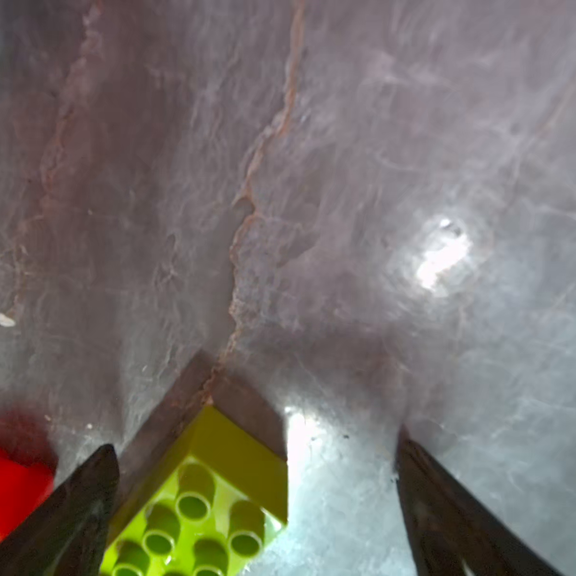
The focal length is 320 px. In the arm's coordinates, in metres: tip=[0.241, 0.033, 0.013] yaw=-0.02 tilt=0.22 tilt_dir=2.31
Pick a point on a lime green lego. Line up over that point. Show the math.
Lime green lego: pixel (206, 512)
Going straight down, the gripper lands at: (249, 464)
Gap right in the image ≈ -0.009 m
Gap up in the image ≈ 0.002 m
Image right, in the arm's axes = (cos(yaw), sin(yaw)) = (cos(-0.02), sin(-0.02)) = (1.000, -0.020)
Image up, in the arm's axes = (-sin(yaw), cos(yaw)) = (0.020, 1.000)
Move = gap right * image right + gap up * image up = -0.009 * (1.000, -0.020) + 0.002 * (0.020, 1.000) = (-0.009, 0.002) m
New position = tip + move = (0.241, 0.033) + (-0.009, 0.002) = (0.232, 0.035) m
Length of the move = sqrt((-0.009)^2 + 0.002^2) = 0.009 m
Lined up already (within 0.02 m)? 0.009 < 0.02, so yes
